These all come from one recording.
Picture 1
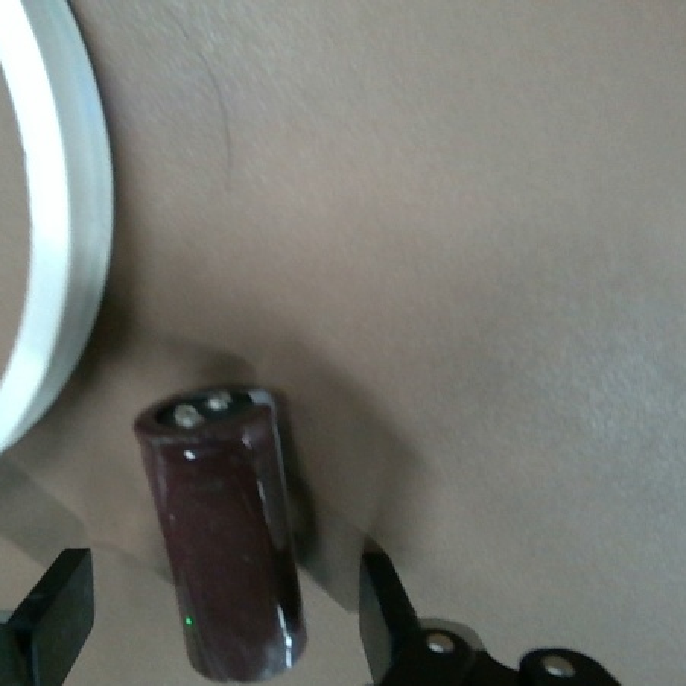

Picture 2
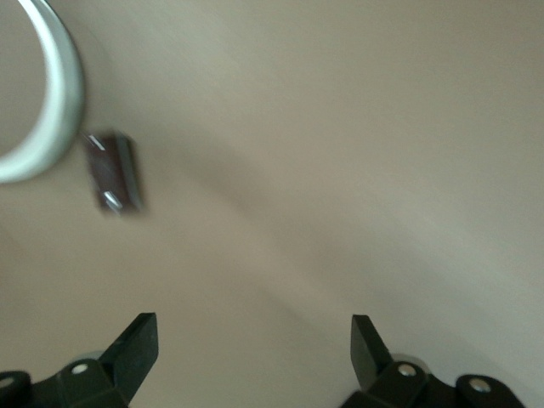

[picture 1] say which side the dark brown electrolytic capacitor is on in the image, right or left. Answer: left
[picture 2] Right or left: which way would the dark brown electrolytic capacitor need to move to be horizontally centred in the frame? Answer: right
